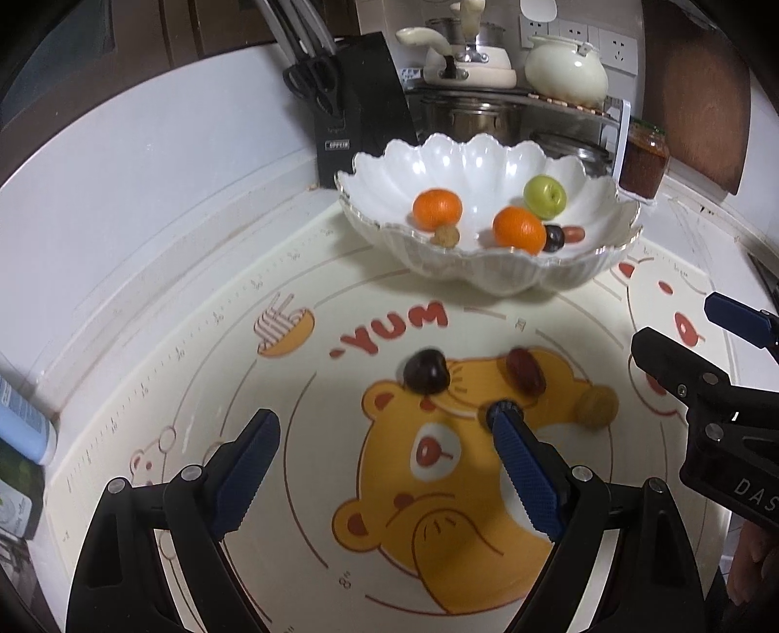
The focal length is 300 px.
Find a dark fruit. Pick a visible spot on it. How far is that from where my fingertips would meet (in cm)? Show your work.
Where the fingertips would meet: at (385, 409), depth ≈ 13.1 cm
Dark fruit: at (426, 374), depth ≈ 16.2 cm
Ahead = object depth - fingertip depth = 16.2 - 13.1 = 3.1 cm
Right of the fingertips ≈ 2.2 cm
Down from the fingertips ≈ -1.1 cm
Distance = √(ahead² + right² + down²) = √(3.1² + 2.2² + (-1.1)²) = 4.0 cm
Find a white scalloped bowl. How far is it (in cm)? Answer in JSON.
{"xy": [488, 174], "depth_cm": 32.5}
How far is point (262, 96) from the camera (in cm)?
28.7
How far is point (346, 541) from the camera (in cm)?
12.3
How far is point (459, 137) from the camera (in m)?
0.433
